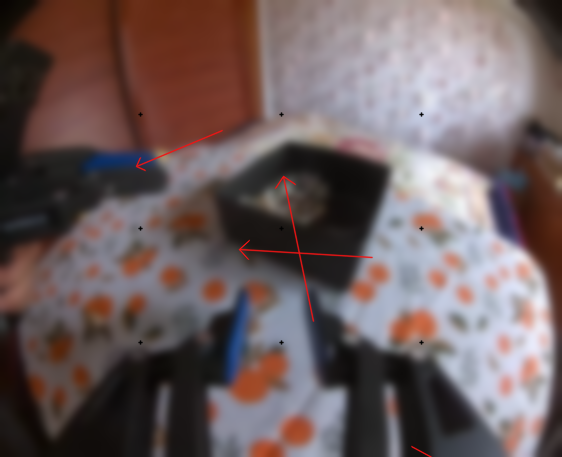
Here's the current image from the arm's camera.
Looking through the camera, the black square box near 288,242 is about 16cm away.
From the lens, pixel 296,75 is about 177cm away.
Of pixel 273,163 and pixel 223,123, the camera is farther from pixel 223,123.
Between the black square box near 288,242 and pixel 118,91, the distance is 91cm.
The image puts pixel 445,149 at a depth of 148cm.
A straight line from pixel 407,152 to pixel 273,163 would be 106cm long.
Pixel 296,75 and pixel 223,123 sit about 120cm from each other.
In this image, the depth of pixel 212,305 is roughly 16cm.
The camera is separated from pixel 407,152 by 100cm.
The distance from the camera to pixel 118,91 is 56cm.
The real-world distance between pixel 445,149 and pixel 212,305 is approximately 213cm.
